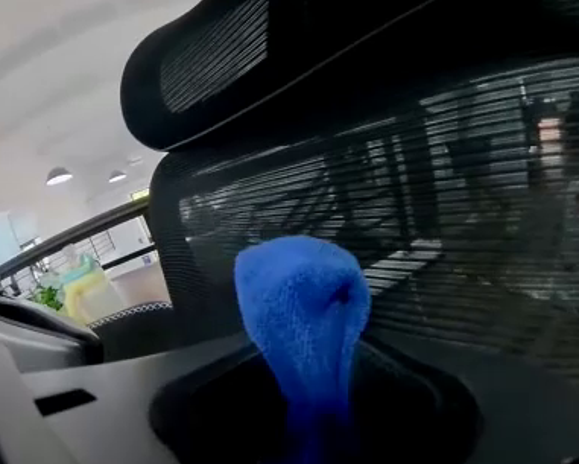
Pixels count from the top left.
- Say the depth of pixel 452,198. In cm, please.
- Pixel 452,198 sits about 9 cm away.
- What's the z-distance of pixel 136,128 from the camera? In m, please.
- I'd say 0.21 m.
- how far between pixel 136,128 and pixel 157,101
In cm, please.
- Roughly 4 cm.
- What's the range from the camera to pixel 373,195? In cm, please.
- The camera is 12 cm from pixel 373,195.
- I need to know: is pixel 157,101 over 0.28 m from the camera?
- no
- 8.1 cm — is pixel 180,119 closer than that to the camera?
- no
